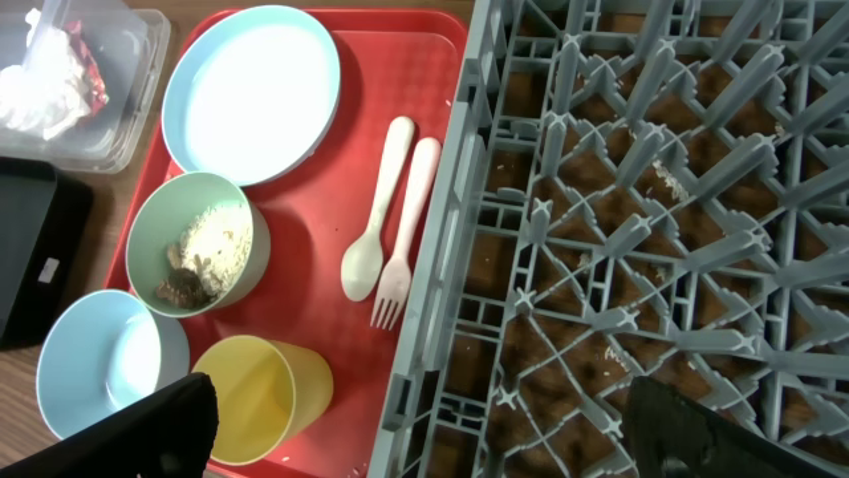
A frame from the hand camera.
**Someone directly behind the camera, looking where it looks, wants to face the cup. Should they turn left or right?**
left

**Suppose the cup gets nudged to the right in the picture; would it end up more centred?**
yes

